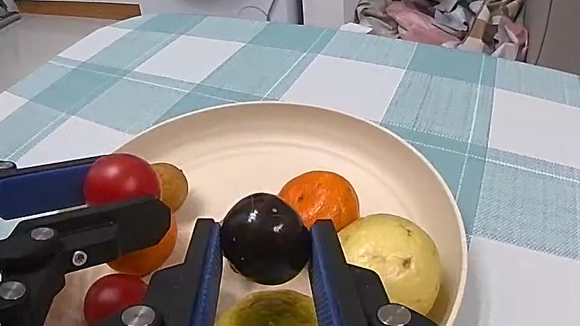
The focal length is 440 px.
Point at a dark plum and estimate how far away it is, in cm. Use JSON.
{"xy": [265, 238], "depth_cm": 11.3}
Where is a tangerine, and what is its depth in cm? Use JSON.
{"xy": [319, 198], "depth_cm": 18.1}
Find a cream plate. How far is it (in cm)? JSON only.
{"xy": [242, 135], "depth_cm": 26.5}
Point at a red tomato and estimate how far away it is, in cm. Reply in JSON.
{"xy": [122, 179], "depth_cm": 14.9}
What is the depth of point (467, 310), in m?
0.167
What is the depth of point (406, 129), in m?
0.273
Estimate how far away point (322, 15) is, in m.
1.207
